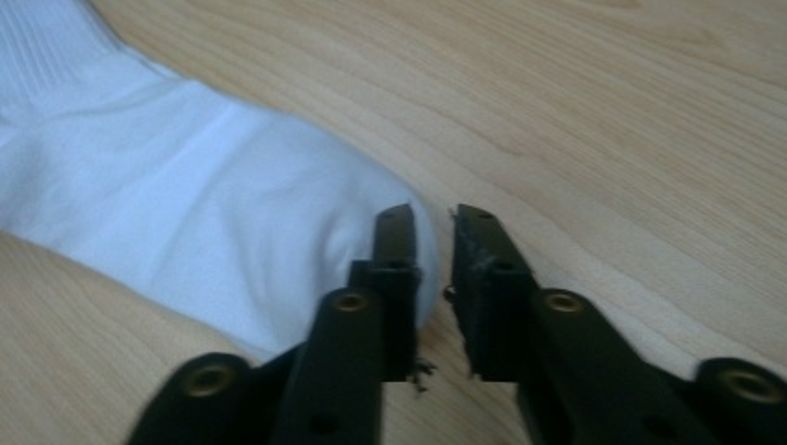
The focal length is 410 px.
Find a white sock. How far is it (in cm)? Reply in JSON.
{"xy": [175, 184], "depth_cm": 15.2}
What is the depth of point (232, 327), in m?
0.125
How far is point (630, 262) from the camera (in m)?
0.143
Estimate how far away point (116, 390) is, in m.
0.136
